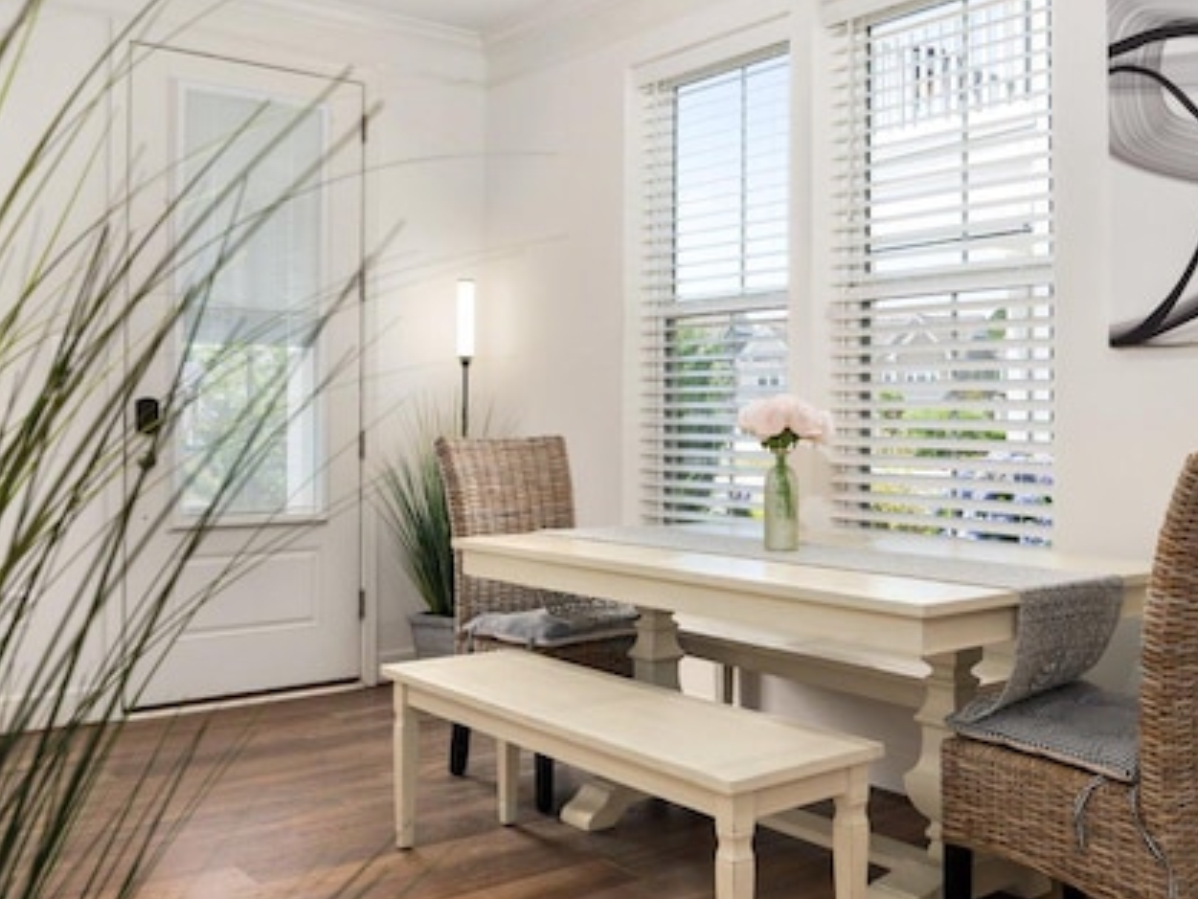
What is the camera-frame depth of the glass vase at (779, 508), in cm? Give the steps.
Opposite edges: (781, 452), (780, 552)
Real size across the view ≈ 25.7 cm
Size in pixels = √((781 - 780)² + (552 - 452)²) = 100 px
Focal length ≈ 1300 px
Distance from the camera = focal length × real size / size in pixels = 1300 × 25.7 / 100 = 334.1 cm
